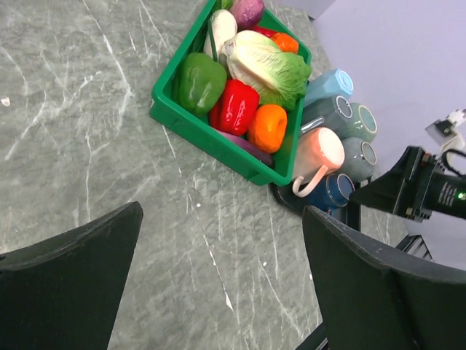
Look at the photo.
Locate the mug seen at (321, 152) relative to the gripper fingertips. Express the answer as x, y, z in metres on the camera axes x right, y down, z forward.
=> (0.158, -0.059, 0.337)
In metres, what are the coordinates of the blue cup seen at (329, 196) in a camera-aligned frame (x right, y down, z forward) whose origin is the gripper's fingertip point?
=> (0.178, 0.017, 0.353)
